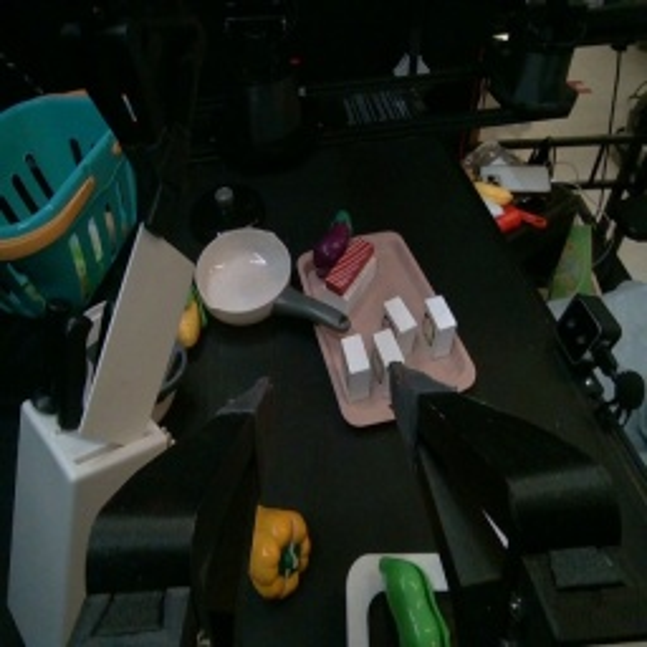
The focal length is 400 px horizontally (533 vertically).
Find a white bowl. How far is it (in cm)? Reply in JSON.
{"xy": [248, 276], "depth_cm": 52.1}
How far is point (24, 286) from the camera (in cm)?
45.7
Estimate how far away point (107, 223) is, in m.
0.533
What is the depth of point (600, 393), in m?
0.411
